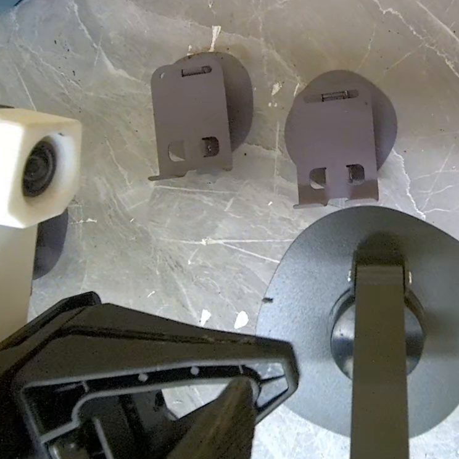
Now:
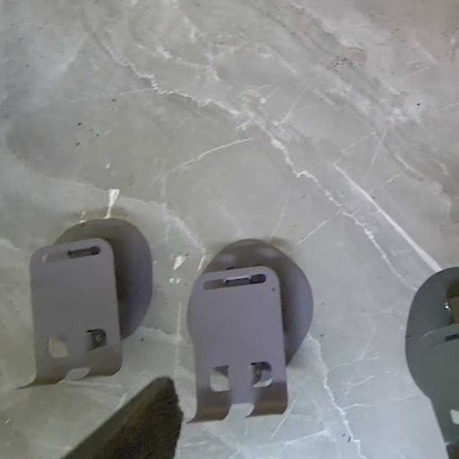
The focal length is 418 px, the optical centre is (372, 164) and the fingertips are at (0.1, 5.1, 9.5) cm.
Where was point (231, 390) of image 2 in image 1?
[328, 187]
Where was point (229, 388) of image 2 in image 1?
[327, 186]
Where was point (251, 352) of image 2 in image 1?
[346, 156]
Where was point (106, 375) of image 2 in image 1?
[220, 174]
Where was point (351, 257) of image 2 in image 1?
[432, 84]
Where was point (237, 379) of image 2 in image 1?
[334, 178]
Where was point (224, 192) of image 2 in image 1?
[316, 28]
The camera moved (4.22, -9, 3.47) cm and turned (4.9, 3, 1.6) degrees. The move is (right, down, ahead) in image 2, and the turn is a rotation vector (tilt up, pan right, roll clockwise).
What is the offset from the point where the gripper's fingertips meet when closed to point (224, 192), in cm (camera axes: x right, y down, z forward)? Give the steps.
Same point in image 1: (316, 28)
Lens distortion: small, but non-square pixels can throw off triangulation
Estimated depth ≈ 30.0 cm
Right of the camera = (x − centre x) × depth / focal length = (224 − 372) × 30.0 / 418 = -10.6 cm
Down from the camera = (y − centre y) × depth / focal length = (192 − 164) × 30.0 / 418 = 2.0 cm
Offset = (right, down, depth) − fingertips = (-10.6, 2.0, 30.0) − (0.1, 5.1, 9.5) = (-10.7, -3.1, 20.5) cm
Between the fingers? no
